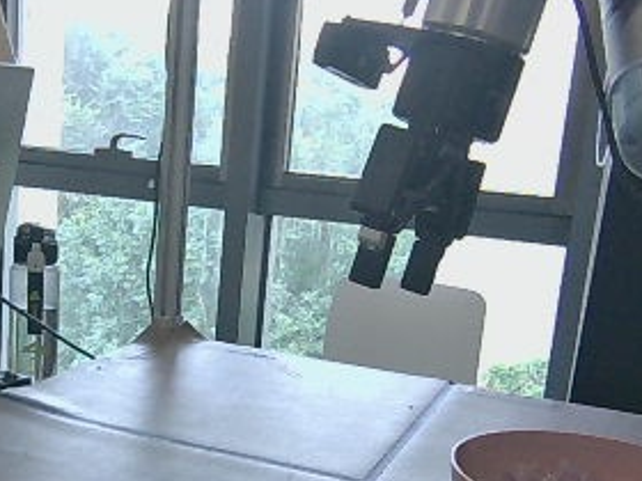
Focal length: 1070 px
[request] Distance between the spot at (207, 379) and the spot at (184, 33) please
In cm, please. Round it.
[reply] 44
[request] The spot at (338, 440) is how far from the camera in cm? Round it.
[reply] 107
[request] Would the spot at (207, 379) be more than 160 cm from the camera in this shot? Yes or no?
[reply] no
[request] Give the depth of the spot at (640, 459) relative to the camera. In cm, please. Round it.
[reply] 82
